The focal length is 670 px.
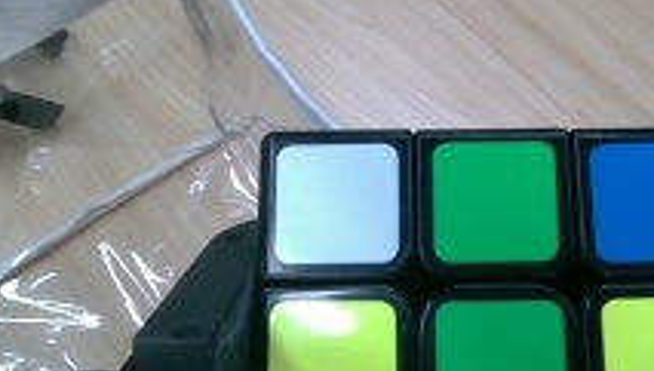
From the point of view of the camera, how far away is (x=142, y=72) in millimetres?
494

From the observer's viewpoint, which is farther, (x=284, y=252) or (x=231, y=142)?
(x=231, y=142)

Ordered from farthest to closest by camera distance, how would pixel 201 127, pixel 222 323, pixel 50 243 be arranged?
pixel 201 127 > pixel 50 243 > pixel 222 323

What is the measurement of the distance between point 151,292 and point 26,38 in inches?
6.32

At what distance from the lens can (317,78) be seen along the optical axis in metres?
0.484

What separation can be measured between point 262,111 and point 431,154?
39.5cm

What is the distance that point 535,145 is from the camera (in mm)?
80

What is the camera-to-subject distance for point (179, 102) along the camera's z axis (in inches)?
18.85

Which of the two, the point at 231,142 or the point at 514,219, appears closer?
the point at 514,219

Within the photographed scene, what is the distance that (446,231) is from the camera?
79 millimetres

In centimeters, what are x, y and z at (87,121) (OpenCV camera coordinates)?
(-15.8, -4.3, 47.4)

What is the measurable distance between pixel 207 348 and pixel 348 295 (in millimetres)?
19

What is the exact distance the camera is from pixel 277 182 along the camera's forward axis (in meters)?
0.085

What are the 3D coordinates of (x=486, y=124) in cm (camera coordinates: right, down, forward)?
(11.2, -4.3, 45.7)

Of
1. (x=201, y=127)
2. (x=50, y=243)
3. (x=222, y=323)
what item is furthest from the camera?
(x=201, y=127)

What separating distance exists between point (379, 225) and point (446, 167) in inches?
0.44

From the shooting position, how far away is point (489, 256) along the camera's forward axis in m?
0.077

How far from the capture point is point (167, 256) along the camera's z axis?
41.9 centimetres

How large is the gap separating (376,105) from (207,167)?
0.121 meters

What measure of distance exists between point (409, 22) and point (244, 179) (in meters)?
0.179

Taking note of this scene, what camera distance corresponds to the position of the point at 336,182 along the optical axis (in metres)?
0.084

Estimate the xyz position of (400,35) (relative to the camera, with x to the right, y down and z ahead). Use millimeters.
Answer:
(57, -113, 503)

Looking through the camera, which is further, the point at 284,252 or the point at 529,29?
the point at 529,29
